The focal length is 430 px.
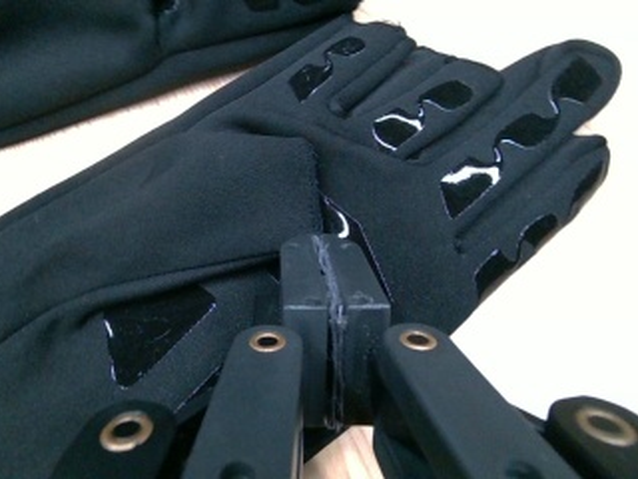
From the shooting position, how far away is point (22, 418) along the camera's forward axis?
95mm

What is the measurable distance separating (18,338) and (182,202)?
61 millimetres

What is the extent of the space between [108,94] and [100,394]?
13.9 cm

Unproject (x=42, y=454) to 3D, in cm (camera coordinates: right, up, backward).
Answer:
(-6.2, -4.8, -9.1)

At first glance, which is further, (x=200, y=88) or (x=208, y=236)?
(x=200, y=88)

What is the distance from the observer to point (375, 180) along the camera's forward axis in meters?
0.162

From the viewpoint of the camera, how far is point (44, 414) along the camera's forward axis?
0.096m

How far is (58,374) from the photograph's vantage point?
0.104 metres

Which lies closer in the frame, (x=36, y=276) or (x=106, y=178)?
(x=36, y=276)

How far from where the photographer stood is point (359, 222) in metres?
0.150

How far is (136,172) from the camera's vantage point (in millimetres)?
161

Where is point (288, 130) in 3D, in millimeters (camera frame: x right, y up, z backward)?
(-13, 43, -172)

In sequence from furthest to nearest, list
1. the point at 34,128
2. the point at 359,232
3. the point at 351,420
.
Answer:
1. the point at 34,128
2. the point at 359,232
3. the point at 351,420

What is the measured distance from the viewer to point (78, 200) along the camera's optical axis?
15.2 centimetres

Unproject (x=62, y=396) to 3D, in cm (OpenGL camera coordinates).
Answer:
(-6.2, -3.8, -9.9)

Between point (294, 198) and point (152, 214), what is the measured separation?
48 millimetres

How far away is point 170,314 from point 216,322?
14mm

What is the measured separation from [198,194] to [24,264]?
58mm

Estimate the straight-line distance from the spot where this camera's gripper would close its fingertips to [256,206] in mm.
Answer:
42

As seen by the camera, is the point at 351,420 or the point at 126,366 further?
the point at 126,366

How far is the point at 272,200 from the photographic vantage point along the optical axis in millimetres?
148

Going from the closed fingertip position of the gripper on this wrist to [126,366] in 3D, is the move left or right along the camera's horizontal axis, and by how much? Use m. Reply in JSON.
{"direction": "left", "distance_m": 0.048}

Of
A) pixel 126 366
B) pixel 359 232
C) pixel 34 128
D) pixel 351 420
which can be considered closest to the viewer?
pixel 351 420

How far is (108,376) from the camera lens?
0.104 meters

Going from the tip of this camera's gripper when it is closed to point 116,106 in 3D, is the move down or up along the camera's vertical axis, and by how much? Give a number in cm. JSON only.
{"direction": "up", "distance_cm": 6.6}

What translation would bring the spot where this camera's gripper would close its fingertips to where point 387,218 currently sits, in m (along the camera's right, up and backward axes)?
(0.024, 0.014, -0.037)

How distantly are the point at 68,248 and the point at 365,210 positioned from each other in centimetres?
9.8
